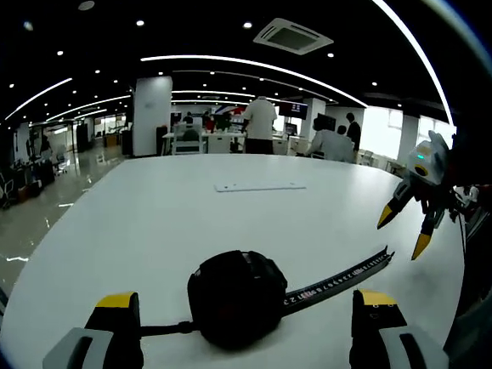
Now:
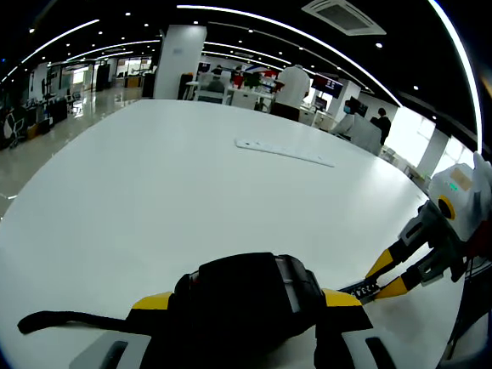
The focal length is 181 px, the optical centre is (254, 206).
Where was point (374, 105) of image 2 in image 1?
[341, 114]
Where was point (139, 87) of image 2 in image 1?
[118, 145]
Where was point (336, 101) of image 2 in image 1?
[305, 122]
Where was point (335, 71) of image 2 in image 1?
[298, 93]
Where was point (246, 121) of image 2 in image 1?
[223, 165]
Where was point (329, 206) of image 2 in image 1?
[305, 221]
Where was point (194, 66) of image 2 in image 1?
[166, 118]
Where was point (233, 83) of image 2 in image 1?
[206, 129]
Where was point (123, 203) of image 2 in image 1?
[138, 251]
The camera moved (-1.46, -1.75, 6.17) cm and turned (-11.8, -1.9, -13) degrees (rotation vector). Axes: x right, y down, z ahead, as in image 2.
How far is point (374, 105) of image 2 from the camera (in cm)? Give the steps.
In image 1: (341, 114)
Lens distortion: too large to triangulate
Estimated depth ≈ 477.0 cm
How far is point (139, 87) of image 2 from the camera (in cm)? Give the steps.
In image 1: (118, 145)
Lens distortion: too large to triangulate
Estimated depth ≈ 353.4 cm
